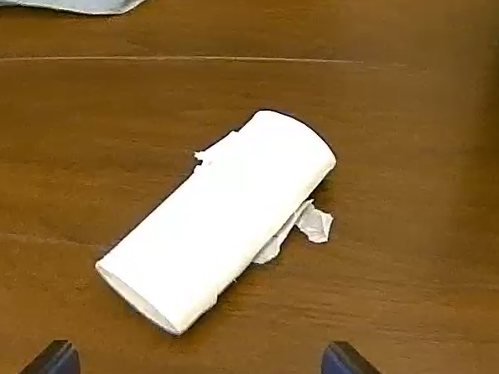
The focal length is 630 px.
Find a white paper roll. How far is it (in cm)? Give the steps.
Pixel: (249, 184)
Opposite edges: (184, 183), (259, 252)
Span in the image = √((259 − 184)² + (252 − 183)²) = 102 px
Physical span ≈ 4.4 cm
Distance from the camera = focal length × physical span / span in the image = 630 × 4.4 / 102 = 27.2 cm
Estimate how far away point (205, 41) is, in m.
0.383
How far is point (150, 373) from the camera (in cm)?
24.9
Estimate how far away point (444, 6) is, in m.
0.368
